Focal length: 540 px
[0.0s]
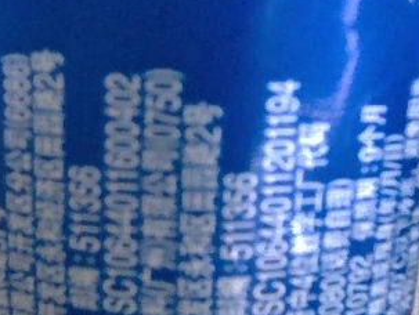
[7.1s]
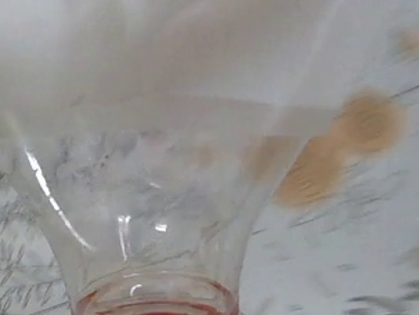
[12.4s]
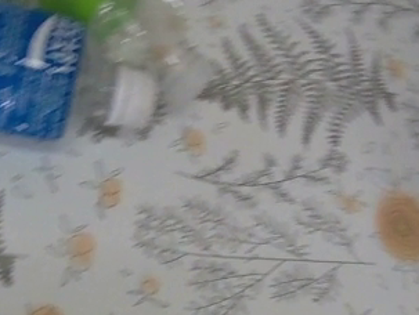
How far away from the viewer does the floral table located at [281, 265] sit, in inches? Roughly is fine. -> Around 13 inches.
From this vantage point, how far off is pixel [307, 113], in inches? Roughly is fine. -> Around 15 inches.
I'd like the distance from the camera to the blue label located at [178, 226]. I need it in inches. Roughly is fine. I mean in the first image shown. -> Around 2 inches.
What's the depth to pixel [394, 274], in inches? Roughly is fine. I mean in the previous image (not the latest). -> Around 10 inches.
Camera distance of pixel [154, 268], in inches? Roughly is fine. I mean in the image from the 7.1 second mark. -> Around 3 inches.
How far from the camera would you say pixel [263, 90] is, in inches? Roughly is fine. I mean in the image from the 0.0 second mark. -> Around 2 inches.
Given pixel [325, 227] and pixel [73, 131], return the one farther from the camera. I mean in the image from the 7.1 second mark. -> Pixel [325, 227].
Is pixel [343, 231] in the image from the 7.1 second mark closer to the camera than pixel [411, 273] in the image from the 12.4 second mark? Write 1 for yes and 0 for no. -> 1
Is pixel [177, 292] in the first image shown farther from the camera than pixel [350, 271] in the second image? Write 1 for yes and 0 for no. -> 0
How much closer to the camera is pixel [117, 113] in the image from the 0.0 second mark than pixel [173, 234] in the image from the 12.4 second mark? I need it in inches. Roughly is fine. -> 10 inches.
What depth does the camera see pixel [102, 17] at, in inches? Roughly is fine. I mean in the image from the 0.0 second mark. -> Around 2 inches.
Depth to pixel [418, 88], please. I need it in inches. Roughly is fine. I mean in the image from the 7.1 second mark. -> Around 11 inches.
